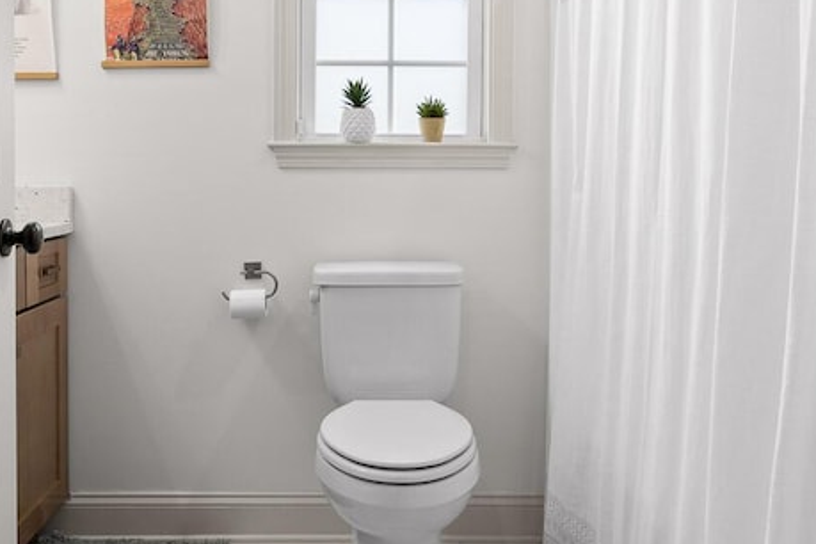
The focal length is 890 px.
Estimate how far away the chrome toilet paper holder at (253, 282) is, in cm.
242.4
